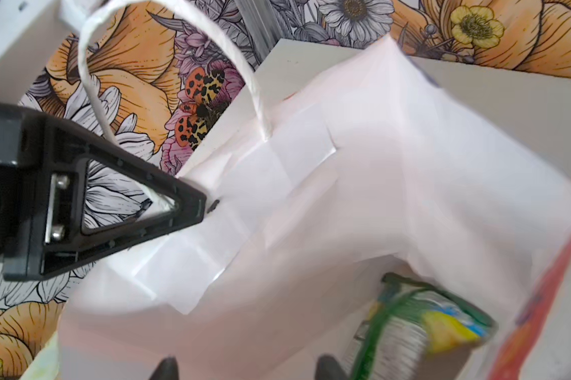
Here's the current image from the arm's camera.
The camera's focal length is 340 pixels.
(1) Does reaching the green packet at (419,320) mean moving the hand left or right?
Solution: right
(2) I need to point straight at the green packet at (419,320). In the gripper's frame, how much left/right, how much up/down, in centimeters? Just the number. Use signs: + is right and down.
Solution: (13.7, 12.1)
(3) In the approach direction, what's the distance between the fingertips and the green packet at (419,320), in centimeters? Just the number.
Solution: 12.8
